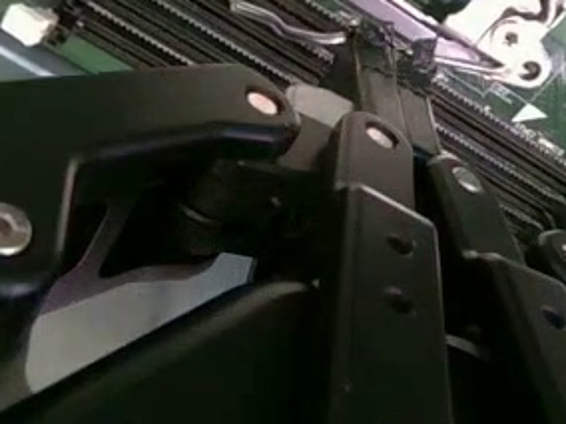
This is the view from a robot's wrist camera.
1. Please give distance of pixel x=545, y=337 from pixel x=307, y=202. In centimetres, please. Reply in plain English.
It comes to 3.8 cm.
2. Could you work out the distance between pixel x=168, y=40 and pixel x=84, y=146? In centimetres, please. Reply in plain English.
Straight line: 10.6 cm.
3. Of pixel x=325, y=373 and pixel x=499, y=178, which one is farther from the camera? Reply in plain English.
I'd go with pixel x=499, y=178.
